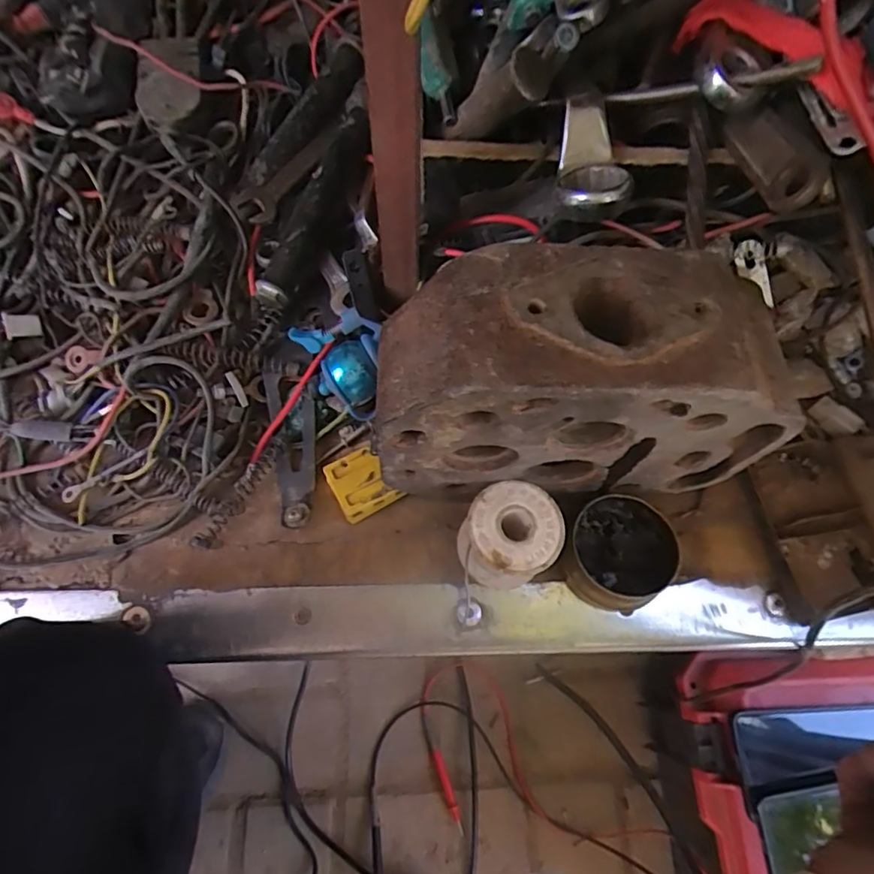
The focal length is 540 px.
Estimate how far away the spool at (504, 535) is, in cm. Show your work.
Edge pixels: (457, 535), (565, 535)
Real size: about 6.5 cm
Size in pixels = 565 - 457 = 108 px
Depth = focal length * real size / size in pixels = 540 * 6.5 / 108 = 32.5 cm
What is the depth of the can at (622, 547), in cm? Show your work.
Edge pixels: (623, 494), (623, 614)
Real size: about 7.5 cm
Size in pixels = 614 - 494 = 120 px
Depth = focal length * real size / size in pixels = 540 * 7.5 / 120 = 33.8 cm
